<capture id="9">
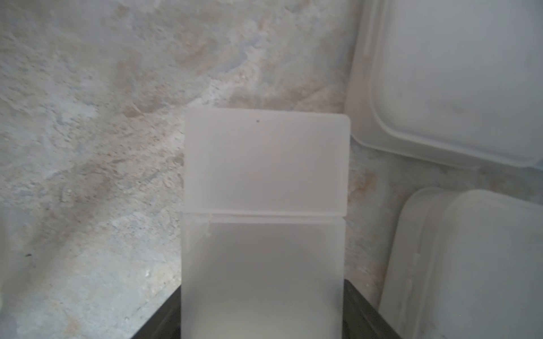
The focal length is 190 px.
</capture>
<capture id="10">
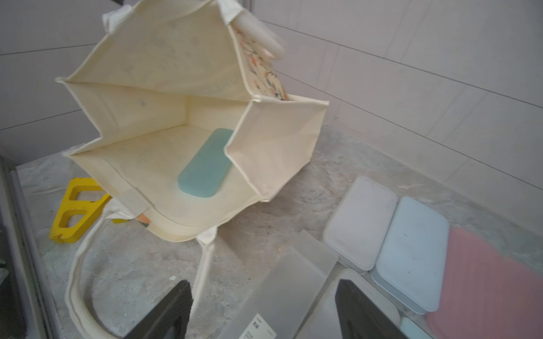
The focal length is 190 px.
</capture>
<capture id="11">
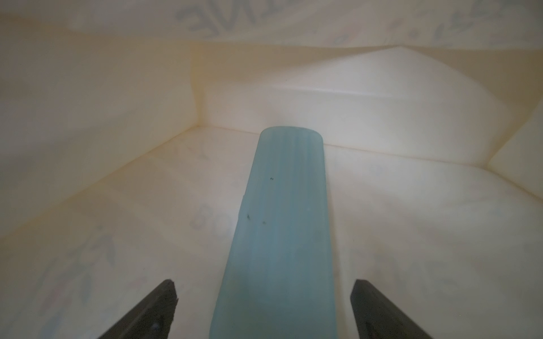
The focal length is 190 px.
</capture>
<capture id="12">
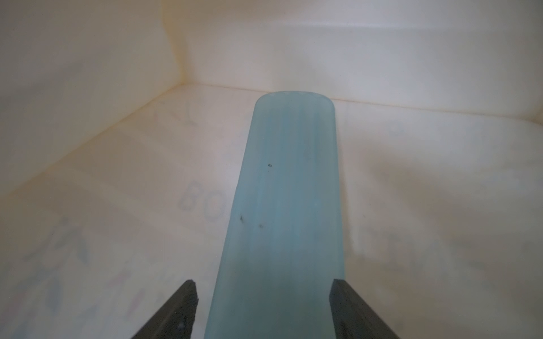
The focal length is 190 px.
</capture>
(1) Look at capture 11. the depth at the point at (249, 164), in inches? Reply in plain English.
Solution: I'd estimate 9 in.
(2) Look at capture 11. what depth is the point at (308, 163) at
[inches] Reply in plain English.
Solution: Estimated at 9 in.
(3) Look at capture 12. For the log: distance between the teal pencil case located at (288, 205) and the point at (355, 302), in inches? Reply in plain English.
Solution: roughly 4 in
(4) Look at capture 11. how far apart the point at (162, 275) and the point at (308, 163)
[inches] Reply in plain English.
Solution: About 7 in, straight-line.
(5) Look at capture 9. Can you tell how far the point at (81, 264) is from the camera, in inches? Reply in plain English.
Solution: 4 in from the camera.
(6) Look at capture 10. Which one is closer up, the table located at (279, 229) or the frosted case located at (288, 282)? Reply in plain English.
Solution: the frosted case
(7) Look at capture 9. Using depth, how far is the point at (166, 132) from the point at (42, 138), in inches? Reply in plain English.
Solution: Estimated: 3 in.
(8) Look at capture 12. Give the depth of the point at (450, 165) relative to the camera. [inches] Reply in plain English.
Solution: About 6 in.
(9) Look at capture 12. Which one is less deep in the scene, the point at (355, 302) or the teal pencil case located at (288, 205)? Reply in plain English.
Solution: The point at (355, 302) sits closer.
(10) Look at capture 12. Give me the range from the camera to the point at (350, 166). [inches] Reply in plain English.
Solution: Close to 7 in.
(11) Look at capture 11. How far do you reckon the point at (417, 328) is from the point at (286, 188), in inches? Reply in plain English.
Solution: Estimated: 6 in.
